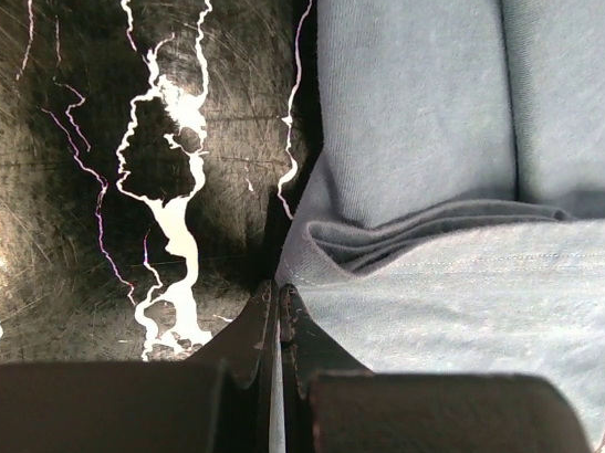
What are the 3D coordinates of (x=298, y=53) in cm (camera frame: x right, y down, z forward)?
(-0.1, -4.8, 12.0)

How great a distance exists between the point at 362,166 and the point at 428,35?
0.135 feet

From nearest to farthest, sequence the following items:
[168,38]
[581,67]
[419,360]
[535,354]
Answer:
1. [168,38]
2. [581,67]
3. [419,360]
4. [535,354]

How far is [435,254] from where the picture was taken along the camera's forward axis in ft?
0.53

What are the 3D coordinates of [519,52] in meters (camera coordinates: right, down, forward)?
(0.069, -0.055, 0.140)

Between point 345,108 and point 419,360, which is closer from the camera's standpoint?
point 345,108

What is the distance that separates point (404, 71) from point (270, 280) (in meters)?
0.08

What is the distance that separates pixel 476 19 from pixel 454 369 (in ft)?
0.52

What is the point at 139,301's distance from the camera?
131mm

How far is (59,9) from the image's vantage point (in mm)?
91

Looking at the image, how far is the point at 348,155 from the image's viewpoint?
129 millimetres

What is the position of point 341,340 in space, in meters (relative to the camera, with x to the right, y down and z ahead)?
(0.015, 0.046, 0.171)

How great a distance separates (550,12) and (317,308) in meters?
0.12

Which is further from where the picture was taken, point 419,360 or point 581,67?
point 419,360

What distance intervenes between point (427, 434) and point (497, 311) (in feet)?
0.61

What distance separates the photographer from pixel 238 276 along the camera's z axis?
14.4 cm

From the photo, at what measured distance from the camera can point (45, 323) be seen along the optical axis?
0.395 feet

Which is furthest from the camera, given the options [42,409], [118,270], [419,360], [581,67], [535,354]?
[535,354]

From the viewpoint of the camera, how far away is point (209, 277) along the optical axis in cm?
13.9

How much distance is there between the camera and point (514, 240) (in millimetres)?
175

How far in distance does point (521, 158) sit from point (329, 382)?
0.520 feet

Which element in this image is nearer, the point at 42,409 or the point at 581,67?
the point at 42,409

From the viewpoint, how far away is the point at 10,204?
0.10 m
